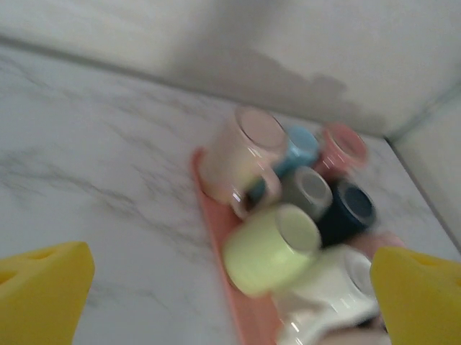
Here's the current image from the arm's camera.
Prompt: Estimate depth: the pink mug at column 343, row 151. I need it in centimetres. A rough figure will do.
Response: 41 centimetres from the camera.

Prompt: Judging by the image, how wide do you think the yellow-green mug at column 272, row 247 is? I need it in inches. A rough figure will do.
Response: Around 3 inches, I'd say.

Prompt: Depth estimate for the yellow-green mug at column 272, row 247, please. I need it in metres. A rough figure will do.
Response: 0.28 metres from the camera.

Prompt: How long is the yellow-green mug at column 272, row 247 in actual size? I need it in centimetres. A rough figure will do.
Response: Probably 12 centimetres.

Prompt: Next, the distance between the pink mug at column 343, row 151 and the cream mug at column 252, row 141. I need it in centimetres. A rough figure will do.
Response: My estimate is 16 centimetres.

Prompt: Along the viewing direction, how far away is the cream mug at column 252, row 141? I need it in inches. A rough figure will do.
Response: 13 inches or so.

